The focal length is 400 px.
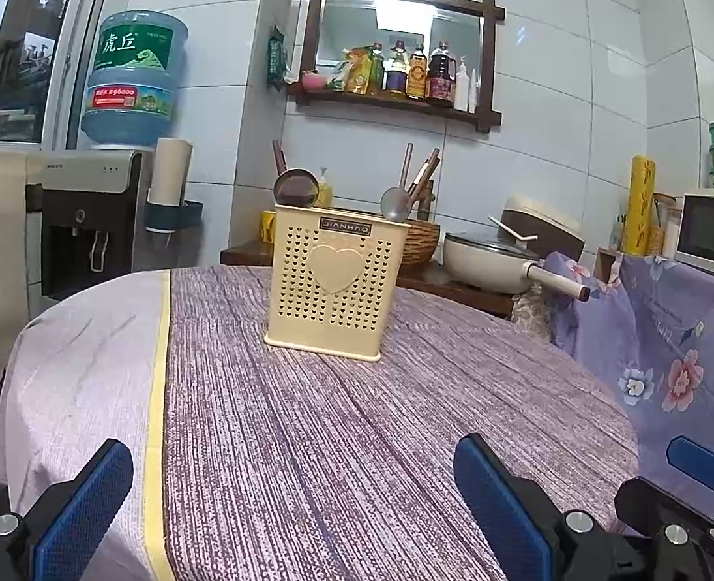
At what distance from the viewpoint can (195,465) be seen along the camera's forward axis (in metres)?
0.214

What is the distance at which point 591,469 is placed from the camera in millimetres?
279

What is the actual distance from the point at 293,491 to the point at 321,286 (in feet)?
0.790

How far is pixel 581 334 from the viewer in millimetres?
881

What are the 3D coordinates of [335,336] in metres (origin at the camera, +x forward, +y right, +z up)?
(0.435, -0.023, -0.050)

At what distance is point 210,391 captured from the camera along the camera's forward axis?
0.307 m

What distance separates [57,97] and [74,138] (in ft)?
0.480

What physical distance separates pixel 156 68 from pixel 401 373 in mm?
951

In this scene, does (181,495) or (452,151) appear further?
(452,151)

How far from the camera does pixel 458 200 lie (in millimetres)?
1399

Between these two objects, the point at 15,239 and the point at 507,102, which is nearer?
the point at 15,239

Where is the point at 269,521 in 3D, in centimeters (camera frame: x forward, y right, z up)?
(18.5, -4.3, -12.3)

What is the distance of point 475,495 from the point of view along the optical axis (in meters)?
0.094

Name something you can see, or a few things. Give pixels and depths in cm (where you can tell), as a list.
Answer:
- metal spoon (396, 202): 44.4 cm
- dark ladle (295, 186): 39.1 cm
- cream perforated utensil holder (337, 279): 41.8 cm
- water dispenser (97, 214)
- purple striped cloth (357, 442): 27.8 cm

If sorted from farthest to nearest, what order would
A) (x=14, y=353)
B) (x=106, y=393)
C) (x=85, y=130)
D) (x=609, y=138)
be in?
(x=609, y=138)
(x=85, y=130)
(x=14, y=353)
(x=106, y=393)

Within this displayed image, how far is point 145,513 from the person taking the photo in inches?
6.44

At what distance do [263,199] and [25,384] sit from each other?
44.71 inches

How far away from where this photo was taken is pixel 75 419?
0.219 meters
